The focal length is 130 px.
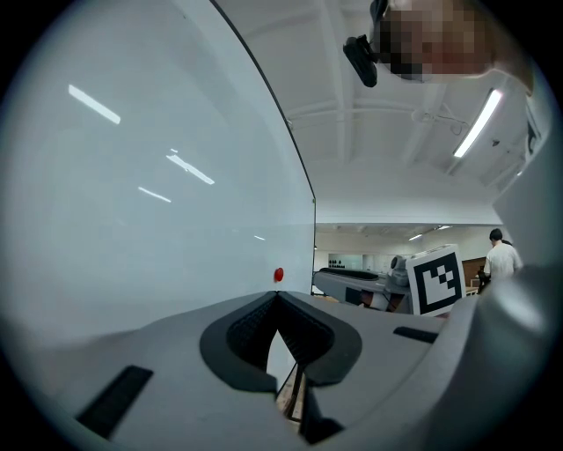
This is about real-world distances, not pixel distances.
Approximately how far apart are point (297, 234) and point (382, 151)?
334.4cm

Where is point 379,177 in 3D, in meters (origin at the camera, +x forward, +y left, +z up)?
(2.544, -2.240, 1.097)

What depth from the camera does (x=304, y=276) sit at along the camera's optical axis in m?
0.508

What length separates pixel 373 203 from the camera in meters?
2.591

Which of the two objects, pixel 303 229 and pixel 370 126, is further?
pixel 370 126

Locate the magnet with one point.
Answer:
[279,276]

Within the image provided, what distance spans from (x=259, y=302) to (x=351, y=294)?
0.429ft

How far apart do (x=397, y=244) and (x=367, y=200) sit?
13.030 ft

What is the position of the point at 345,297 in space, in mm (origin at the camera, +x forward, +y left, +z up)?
(157, -86, -97)

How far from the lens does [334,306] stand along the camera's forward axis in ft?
0.245

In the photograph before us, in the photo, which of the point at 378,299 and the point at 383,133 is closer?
the point at 378,299

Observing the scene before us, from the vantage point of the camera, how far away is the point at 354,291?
0.149 meters

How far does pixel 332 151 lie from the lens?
256.4 cm

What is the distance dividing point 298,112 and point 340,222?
234.2cm

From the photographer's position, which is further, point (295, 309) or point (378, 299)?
point (378, 299)

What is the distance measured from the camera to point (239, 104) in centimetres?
15.9

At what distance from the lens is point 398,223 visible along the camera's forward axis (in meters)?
2.288

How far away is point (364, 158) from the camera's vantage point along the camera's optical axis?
2.615 metres
